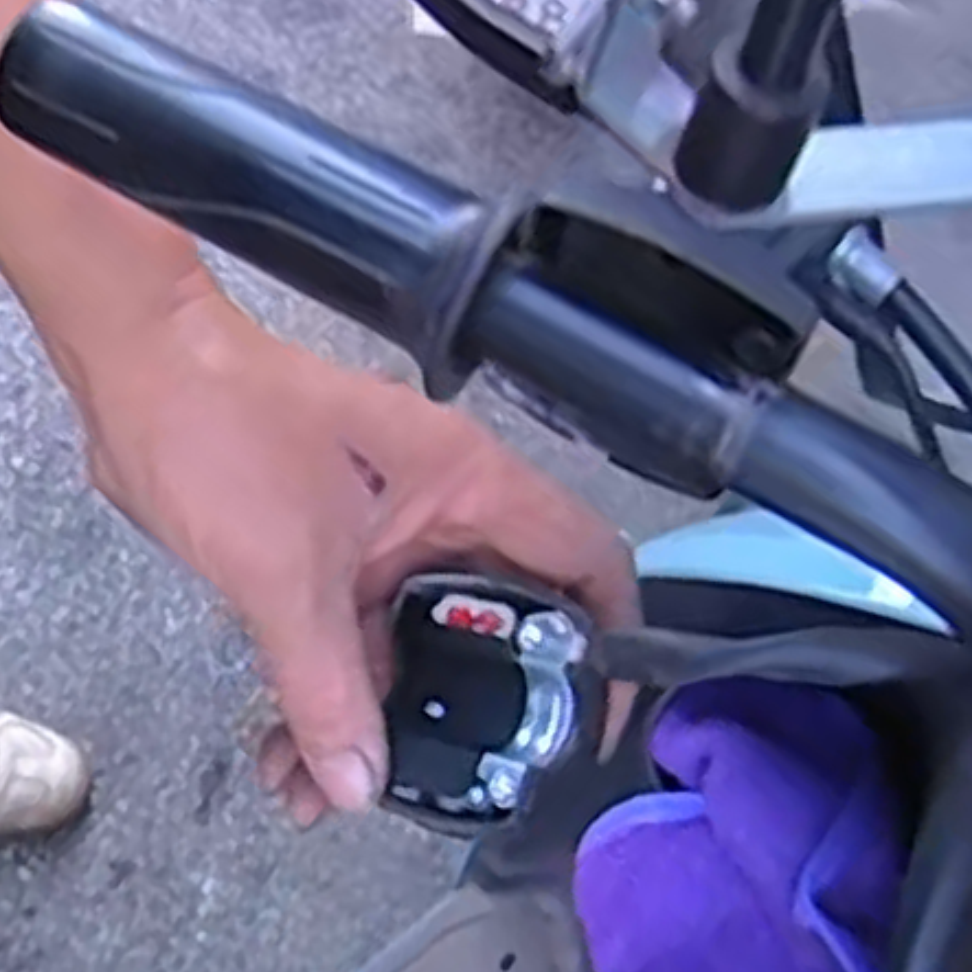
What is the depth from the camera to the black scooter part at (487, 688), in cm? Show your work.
Opposite edges: (466, 571), (466, 837)
Physical size across the view ≈ 6.5 cm
Size in the image = 837 − 571 = 266 px
Focal length ≈ 1430 px
Distance from the camera = focal length × physical size / size in the image = 1430 × 6.5 / 266 = 34.9 cm
